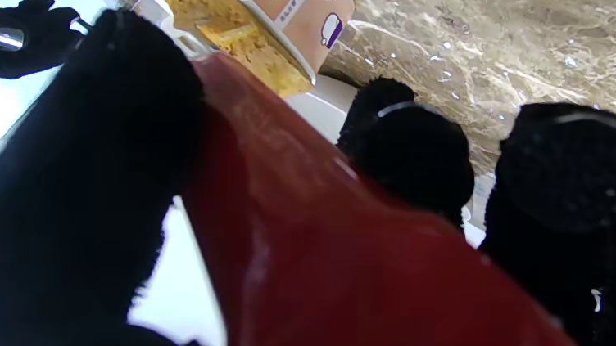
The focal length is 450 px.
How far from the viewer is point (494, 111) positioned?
26.8 cm

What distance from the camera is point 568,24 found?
16.1 centimetres

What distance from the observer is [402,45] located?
0.902ft

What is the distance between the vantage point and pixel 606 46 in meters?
0.156

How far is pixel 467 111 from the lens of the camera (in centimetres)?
29.6

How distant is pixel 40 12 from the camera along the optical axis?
1.276 ft

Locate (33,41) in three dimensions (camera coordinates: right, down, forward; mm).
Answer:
(-207, -102, 377)

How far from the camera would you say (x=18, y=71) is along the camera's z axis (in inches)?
15.01

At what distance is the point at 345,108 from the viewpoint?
37.2 centimetres

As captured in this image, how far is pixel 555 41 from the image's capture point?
0.571 ft

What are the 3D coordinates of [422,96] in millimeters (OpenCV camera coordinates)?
(87, -58, 328)

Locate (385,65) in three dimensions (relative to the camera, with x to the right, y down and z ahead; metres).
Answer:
(0.057, -0.079, 0.320)
